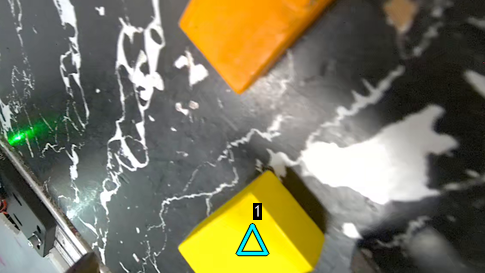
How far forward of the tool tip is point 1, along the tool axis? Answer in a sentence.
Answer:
The gripper's remaining advance to be level with point 1 is 0.9 centimeters.
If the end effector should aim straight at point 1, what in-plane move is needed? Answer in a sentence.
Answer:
The planar move that aligns the end effector with point 1 is 0.8 centimeters to the right and 0.2 centimeters up.
